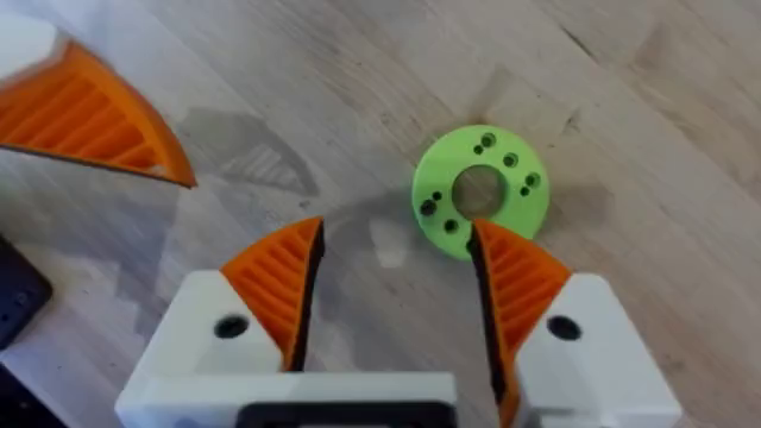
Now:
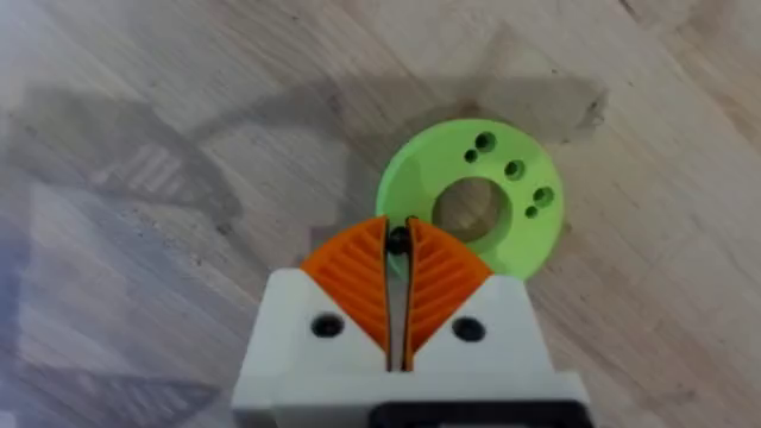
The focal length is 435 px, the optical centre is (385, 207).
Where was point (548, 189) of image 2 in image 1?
[536, 174]
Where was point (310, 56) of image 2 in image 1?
[369, 88]
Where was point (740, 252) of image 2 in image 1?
[706, 236]
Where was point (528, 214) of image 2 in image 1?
[522, 193]
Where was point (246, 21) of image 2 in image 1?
[329, 67]
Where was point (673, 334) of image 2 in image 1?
[656, 306]
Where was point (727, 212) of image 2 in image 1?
[689, 202]
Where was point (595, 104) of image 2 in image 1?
[571, 119]
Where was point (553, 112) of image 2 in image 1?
[540, 124]
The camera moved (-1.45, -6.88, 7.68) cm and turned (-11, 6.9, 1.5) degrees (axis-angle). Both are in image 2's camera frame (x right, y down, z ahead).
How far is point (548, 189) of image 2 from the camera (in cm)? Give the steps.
In image 1: (536, 174)
Lens distortion: small
Corrected for the turn = (536, 174) rotated by (11, -6.9, -1.5) degrees = (481, 87)
Parallax in y = 87 - 189 = -102 px
Pixels from centre = 87 - 207 = -120 px
Depth = (focal length × move down - pixels from centre × move ahead) / parallax = (435 × (-6.88) - (-120) × 7.68) / (-102) = (-2992.8 - (-921.6)) / (-102) = -2071.2 / (-102) = 20.3 cm
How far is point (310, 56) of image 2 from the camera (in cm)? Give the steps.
In image 1: (369, 88)
Lens distortion: small
Corrected for the turn = (369, 88) rotated by (11, -6.9, -1.5) degrees = (308, -9)
Parallax in y = -9 - 56 = -65 px
Pixels from centre = -9 - 207 = -216 px
Depth = (focal length × move down - pixels from centre × move ahead) / parallax = (435 × (-6.88) - (-216) × 7.68) / (-65) = (-2992.8 - (-1658.88)) / (-65) = -1333.92 / (-65) = 20.5 cm
